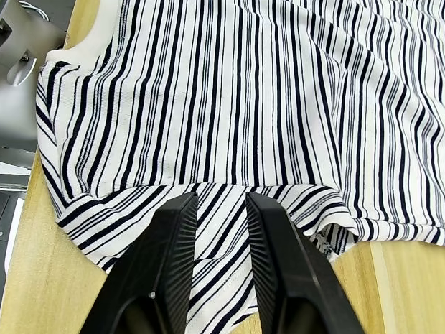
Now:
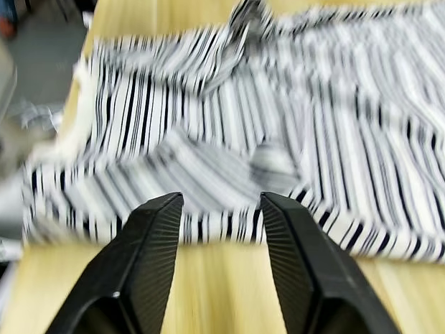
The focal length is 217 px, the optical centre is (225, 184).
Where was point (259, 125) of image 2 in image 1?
[292, 82]
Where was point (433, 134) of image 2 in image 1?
[438, 132]
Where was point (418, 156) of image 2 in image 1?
[422, 148]
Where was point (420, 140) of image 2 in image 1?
[427, 134]
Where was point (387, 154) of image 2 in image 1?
[399, 140]
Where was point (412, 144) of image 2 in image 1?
[420, 136]
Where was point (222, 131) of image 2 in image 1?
[255, 79]
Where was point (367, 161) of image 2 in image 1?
[381, 142]
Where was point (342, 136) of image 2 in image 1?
[365, 114]
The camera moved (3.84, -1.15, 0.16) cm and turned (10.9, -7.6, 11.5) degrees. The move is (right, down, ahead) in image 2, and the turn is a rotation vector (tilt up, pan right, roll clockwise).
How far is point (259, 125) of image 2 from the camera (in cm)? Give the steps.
Same point in image 1: (292, 82)
Lens distortion: small
With the camera's turn undone = (292, 82) rotated by (-10.9, 7.6, -11.5) degrees = (301, 112)
Parallax in x = 301 − 259 = 42 px
Pixels from centre = 301 − 225 = 76 px
Depth = (focal length × move right − pixels from centre × move ahead) ÷ parallax = (217 × 3.84 − 76 × 0.16) ÷ 42 = (833.28 − 12.16) ÷ 42 = 821.12 ÷ 42 = 19.6 cm
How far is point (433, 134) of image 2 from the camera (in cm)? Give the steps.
Same point in image 1: (438, 132)
Lens distortion: small
With the camera's turn undone = (438, 132) rotated by (-10.9, 7.6, -11.5) degrees = (477, 121)
Parallax in x = 477 − 433 = 44 px
Pixels from centre = 477 − 225 = 252 px
Depth = (focal length × move right − pixels from centre × move ahead) ÷ parallax = (217 × 3.84 − 252 × 0.16) ÷ 44 = (833.28 − 40.32) ÷ 44 = 792.96 ÷ 44 = 18.0 cm
